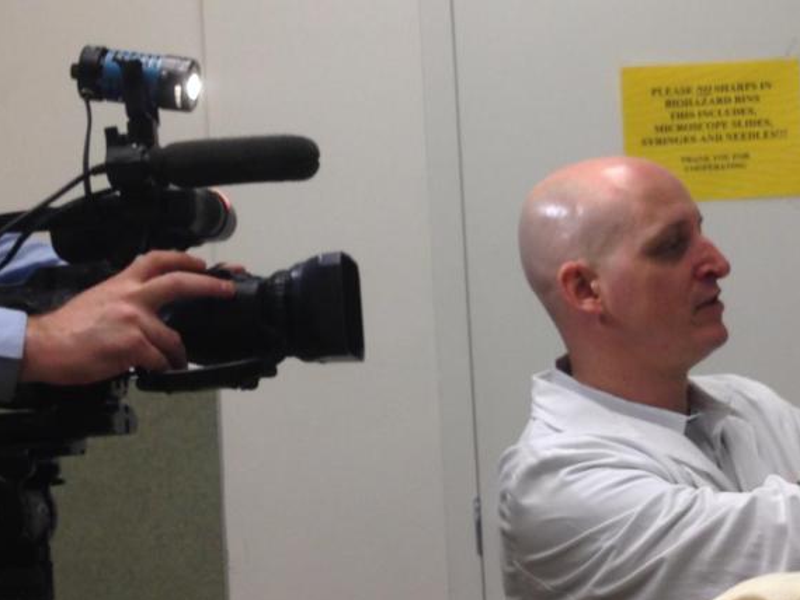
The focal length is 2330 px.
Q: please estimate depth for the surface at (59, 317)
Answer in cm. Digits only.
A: 202
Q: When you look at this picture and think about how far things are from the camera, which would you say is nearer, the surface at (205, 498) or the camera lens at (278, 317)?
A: camera lens at (278, 317)
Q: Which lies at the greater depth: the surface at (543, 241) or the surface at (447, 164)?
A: surface at (447, 164)
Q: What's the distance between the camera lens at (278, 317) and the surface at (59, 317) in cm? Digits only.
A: 20
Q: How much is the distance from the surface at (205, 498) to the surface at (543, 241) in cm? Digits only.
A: 81
